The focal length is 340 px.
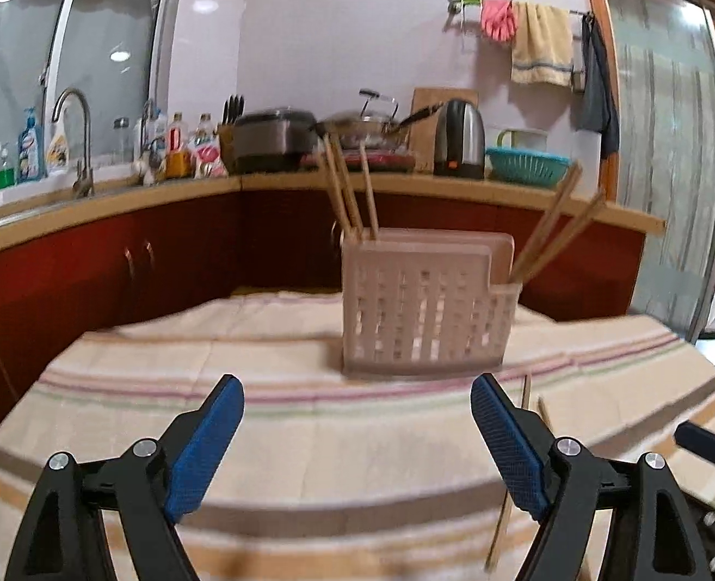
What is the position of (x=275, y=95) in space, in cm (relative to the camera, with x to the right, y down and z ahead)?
(-40.2, -95.9, 141.5)

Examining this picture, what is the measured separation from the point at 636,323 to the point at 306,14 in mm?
1759

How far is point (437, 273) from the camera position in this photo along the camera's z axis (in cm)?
30.0

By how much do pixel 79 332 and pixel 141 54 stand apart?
1391mm

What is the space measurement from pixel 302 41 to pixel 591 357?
1.670m

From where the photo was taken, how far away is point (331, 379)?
1.138 feet

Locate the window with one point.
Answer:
(59, 66)

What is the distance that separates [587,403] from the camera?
0.941ft

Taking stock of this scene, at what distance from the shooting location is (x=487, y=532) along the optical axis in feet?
0.570

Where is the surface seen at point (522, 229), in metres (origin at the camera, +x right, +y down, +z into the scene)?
(0.365, -0.135, 0.671)

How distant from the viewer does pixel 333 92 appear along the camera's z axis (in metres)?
1.303

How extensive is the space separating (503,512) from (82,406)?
1.354 ft

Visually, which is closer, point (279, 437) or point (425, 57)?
point (279, 437)

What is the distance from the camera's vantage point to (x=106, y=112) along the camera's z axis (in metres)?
1.001

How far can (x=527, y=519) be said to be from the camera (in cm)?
17.8

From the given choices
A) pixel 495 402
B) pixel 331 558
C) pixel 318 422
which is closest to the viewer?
pixel 495 402

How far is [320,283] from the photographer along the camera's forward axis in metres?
0.945

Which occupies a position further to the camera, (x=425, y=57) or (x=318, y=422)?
(x=425, y=57)
